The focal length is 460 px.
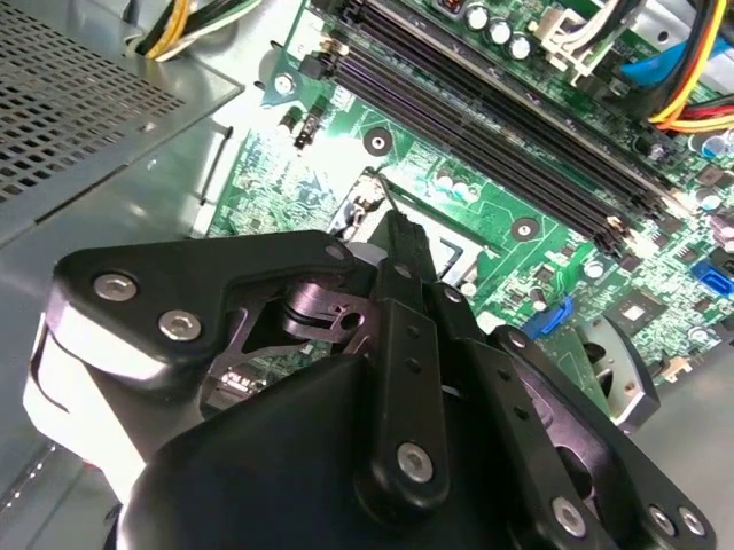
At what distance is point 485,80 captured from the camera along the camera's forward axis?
14.9cm

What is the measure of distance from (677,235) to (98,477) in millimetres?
272

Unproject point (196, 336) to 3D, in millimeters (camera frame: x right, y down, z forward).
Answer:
(-26, 10, 70)

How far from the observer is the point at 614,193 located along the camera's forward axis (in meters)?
0.182

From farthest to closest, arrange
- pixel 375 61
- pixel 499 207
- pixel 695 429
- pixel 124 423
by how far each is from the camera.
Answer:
pixel 695 429 → pixel 499 207 → pixel 375 61 → pixel 124 423

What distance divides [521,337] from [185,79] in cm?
14.8

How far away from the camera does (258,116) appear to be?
0.610ft

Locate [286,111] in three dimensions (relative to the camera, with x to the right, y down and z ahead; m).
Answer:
(-0.032, -0.065, 0.183)

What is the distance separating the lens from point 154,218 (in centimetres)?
15.9

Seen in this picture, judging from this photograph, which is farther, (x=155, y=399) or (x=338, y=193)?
(x=338, y=193)

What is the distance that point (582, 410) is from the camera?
0.336 feet

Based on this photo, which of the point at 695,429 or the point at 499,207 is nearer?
the point at 499,207

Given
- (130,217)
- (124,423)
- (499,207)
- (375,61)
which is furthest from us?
(499,207)

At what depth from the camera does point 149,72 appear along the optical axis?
157 millimetres

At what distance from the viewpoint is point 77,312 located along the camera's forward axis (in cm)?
6.5

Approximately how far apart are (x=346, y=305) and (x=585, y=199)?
12.4 centimetres

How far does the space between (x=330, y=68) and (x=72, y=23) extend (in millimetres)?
90

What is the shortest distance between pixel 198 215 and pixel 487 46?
0.151 metres

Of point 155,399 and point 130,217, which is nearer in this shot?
point 155,399

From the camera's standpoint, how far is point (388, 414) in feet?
0.228

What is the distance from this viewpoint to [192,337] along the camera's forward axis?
7.0 cm

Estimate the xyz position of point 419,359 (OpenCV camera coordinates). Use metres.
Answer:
(0.010, 0.017, 0.086)
